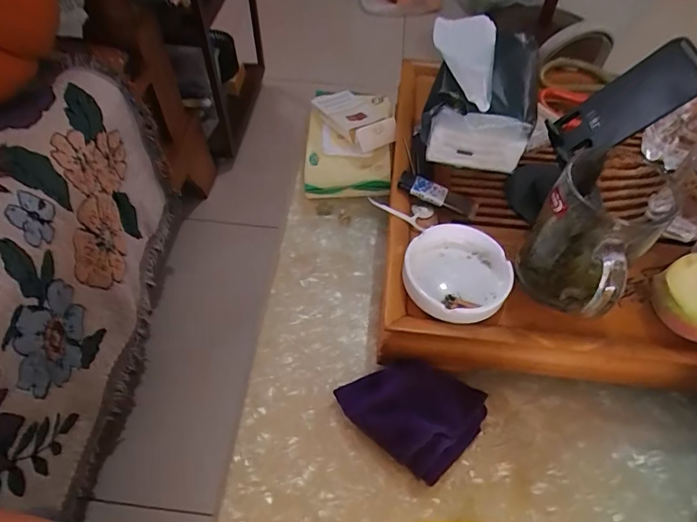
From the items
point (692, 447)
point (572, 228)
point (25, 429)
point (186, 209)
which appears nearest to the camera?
point (572, 228)

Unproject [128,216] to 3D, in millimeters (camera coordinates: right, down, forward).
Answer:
(-358, -73, 733)

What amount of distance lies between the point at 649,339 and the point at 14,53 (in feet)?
2.68

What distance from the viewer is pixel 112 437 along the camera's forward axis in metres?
0.72

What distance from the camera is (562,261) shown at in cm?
34.7

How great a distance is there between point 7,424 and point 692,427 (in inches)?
27.95

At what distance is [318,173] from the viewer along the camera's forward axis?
520 mm

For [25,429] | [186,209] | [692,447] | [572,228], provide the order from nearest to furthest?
[572,228] < [692,447] < [25,429] < [186,209]

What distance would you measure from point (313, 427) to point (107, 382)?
1.538ft

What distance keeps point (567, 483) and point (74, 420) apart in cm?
63.4

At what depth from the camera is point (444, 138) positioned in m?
0.42

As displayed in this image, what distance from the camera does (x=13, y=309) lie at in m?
0.52

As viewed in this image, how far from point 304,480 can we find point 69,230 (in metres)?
0.47

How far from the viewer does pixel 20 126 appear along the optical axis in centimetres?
61.0

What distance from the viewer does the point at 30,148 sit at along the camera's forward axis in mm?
597

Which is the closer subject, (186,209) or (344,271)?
(344,271)

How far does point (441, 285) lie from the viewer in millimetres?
386

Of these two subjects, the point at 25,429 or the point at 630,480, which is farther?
the point at 25,429

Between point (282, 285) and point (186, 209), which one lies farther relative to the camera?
point (186, 209)

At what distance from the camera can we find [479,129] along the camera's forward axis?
1.291ft

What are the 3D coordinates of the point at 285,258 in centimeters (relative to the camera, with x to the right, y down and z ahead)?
(-6.8, -0.3, 48.5)

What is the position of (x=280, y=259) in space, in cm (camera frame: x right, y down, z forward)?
(-7.3, -0.2, 48.4)

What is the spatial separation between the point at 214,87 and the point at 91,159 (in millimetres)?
559
